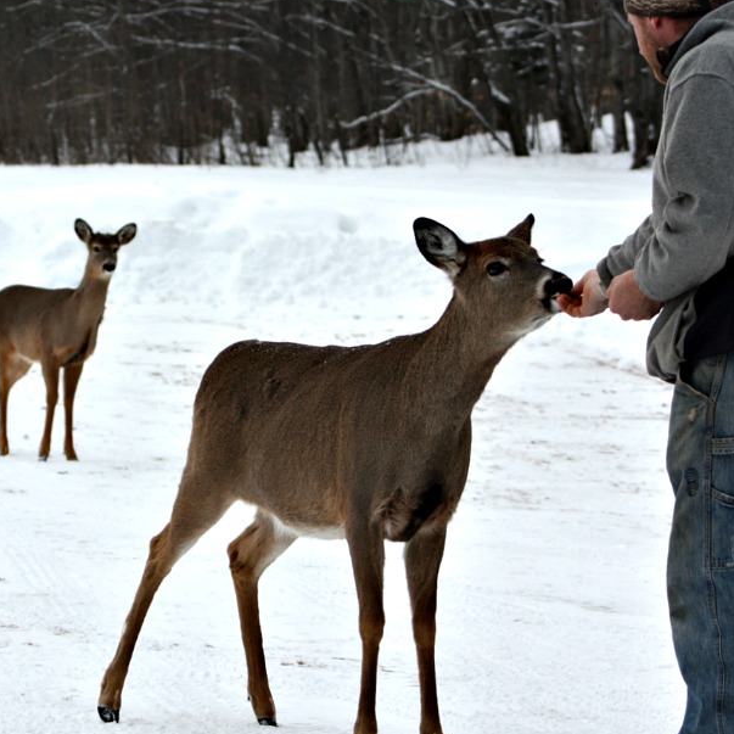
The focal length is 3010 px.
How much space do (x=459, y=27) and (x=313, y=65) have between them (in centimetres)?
533

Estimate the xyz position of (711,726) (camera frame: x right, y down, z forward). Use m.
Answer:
(0.85, 0.89, 7.44)

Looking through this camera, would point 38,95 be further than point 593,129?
Yes

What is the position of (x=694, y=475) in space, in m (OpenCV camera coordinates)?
(0.82, 0.27, 7.55)

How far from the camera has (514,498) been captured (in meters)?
19.1

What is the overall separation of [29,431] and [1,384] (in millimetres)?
541

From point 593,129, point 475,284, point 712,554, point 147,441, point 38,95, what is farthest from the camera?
point 38,95

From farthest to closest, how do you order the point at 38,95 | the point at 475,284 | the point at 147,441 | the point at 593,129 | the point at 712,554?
the point at 38,95 > the point at 593,129 > the point at 147,441 > the point at 475,284 > the point at 712,554

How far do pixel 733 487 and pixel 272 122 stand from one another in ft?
206

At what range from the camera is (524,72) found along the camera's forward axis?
70155 mm

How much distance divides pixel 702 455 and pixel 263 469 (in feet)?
11.1

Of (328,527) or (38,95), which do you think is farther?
(38,95)

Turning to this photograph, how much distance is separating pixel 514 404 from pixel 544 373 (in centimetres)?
287

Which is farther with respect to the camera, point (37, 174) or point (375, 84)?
point (375, 84)

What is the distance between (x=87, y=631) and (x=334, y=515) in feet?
8.86

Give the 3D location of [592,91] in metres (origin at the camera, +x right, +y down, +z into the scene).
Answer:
(5.35, -6.53, 71.47)

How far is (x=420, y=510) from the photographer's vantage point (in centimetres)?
950

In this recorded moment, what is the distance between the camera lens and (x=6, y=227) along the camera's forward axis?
3952 centimetres

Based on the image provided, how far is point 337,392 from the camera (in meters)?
10.5

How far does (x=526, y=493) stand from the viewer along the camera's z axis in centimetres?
1937

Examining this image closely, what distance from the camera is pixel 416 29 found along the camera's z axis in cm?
7414

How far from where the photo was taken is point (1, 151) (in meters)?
62.6

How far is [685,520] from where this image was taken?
759 centimetres
